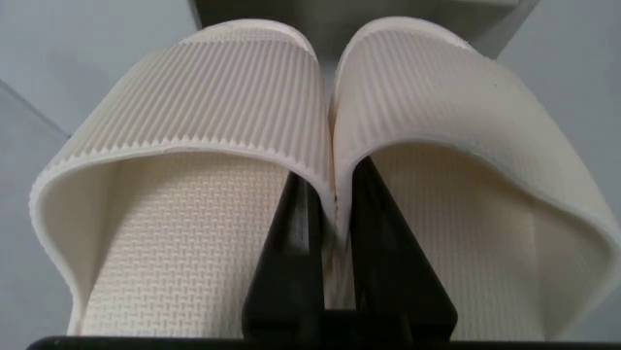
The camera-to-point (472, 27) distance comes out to 21.8 cm.
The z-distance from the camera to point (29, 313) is 48.2 cm.
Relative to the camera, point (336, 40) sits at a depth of 24.5 cm.
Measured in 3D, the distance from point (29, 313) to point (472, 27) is 67.8 cm.
